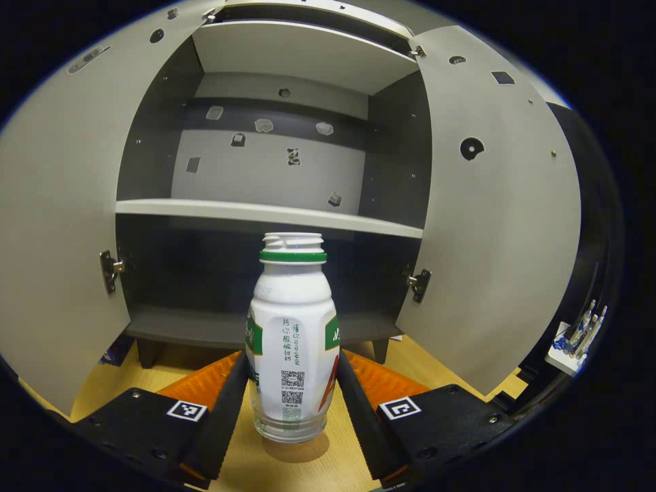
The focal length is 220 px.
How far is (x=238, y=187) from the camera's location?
46.9 centimetres

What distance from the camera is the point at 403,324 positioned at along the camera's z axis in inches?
13.19

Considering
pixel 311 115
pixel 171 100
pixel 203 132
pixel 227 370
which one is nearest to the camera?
pixel 227 370

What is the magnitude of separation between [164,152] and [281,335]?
457mm

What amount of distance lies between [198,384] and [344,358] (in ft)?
0.29

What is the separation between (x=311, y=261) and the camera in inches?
4.34

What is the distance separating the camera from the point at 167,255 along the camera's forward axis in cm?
39.0

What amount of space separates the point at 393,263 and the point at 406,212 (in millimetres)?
113

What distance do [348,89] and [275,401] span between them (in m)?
0.76

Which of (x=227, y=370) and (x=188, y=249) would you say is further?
(x=188, y=249)

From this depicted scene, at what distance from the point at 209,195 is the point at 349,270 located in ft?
1.34

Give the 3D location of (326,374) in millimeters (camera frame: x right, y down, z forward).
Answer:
(2, 87, 111)

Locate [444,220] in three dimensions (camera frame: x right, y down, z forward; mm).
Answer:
(178, -43, 296)

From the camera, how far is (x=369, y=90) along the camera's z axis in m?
0.48

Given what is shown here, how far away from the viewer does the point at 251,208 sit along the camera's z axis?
235 mm

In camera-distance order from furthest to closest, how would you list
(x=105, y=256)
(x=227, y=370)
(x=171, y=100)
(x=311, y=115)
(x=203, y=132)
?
(x=311, y=115)
(x=203, y=132)
(x=171, y=100)
(x=105, y=256)
(x=227, y=370)

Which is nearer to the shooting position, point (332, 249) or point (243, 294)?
point (243, 294)

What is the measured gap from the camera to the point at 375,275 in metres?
0.45

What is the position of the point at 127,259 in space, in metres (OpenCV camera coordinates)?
(-0.274, 0.020, 0.207)

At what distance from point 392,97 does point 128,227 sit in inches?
24.93

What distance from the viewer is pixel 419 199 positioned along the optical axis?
36.2 cm

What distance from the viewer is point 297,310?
105 millimetres

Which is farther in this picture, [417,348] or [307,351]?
[417,348]
